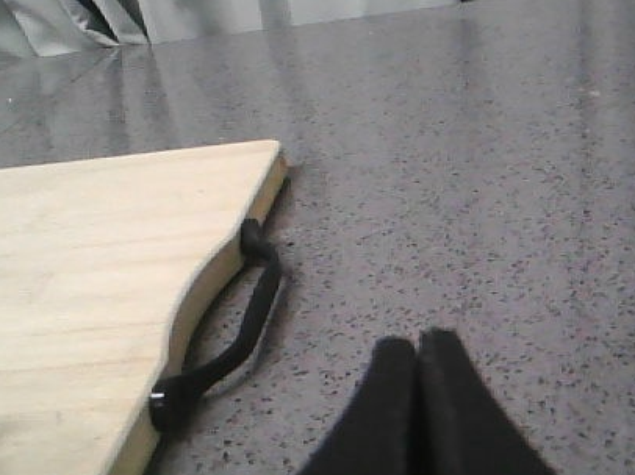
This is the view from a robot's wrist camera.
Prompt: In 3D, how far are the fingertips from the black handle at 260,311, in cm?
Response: approx. 16.3 cm

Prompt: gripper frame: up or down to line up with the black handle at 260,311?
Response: down

